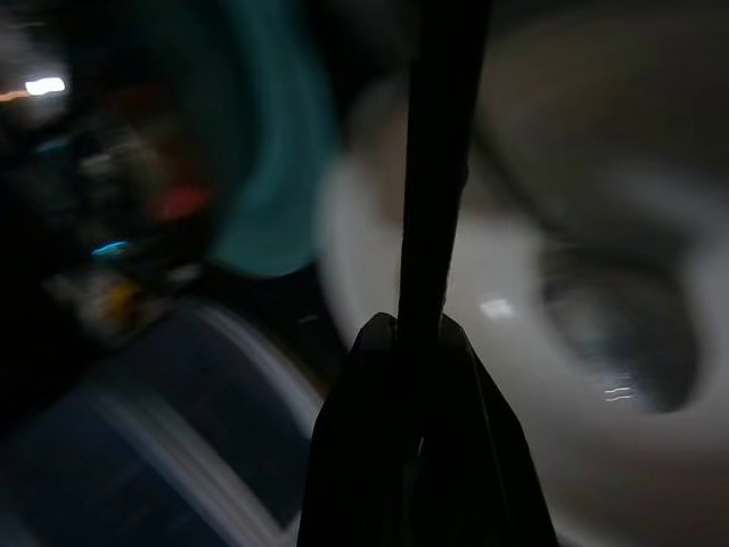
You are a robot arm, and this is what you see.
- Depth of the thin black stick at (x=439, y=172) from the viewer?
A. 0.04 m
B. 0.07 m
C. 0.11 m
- B.
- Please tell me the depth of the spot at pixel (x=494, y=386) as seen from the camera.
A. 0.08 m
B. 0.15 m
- A.
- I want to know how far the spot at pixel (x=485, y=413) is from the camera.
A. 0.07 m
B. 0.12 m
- A.
